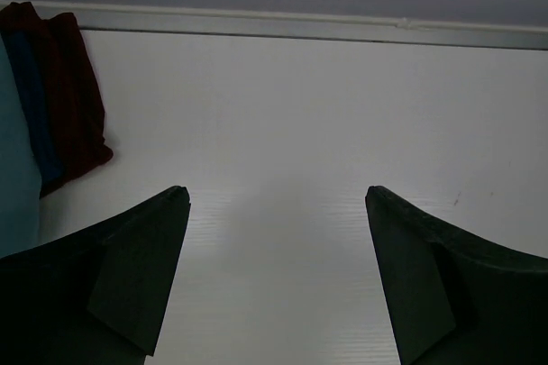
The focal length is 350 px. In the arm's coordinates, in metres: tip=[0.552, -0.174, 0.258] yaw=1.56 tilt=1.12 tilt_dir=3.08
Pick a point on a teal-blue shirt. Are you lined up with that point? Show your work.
Teal-blue shirt: at (13, 176)
Going straight down, the gripper lands at: (262, 218)
Offset right in the image ≈ -0.216 m
Offset up in the image ≈ 0.034 m
Image right, in the arm's axes = (cos(yaw), sin(yaw)) = (cos(1.56), sin(1.56)) = (0.011, 1.000)
Image up, in the arm's axes = (-sin(yaw), cos(yaw)) = (-1.000, 0.011)
Move = offset right · image right + offset up · image up = -0.216 · (0.011, 1.000) + 0.034 · (-1.000, 0.011) = (-0.036, -0.216) m
Goal = tip + move = (0.552, -0.174) + (-0.036, -0.216) = (0.516, -0.390) m
Length of the move = √((-0.036)² + (-0.216)²) = 0.219 m
Lined up (within 0.02 m)? 0.219 ≥ 0.02, so no
